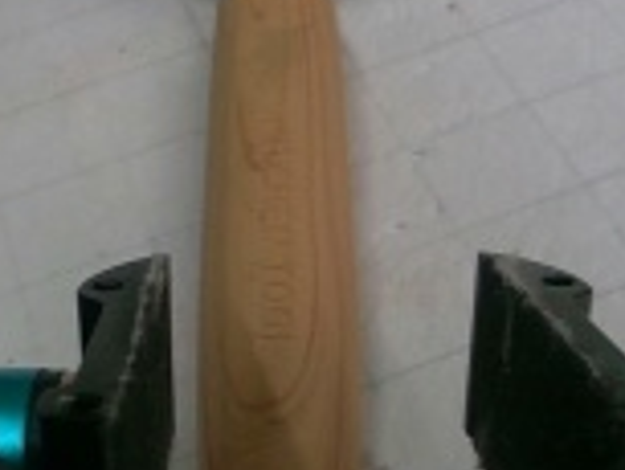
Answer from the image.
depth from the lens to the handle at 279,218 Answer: That's 13.0 centimetres.
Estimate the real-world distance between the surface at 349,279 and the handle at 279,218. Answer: About 1.4 centimetres, straight-line.
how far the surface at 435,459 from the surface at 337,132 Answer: 5.3 centimetres or so.
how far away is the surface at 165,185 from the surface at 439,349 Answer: roughly 5.6 centimetres
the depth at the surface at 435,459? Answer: The depth is 12.8 centimetres.
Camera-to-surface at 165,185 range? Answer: Somewhere near 15.7 centimetres.
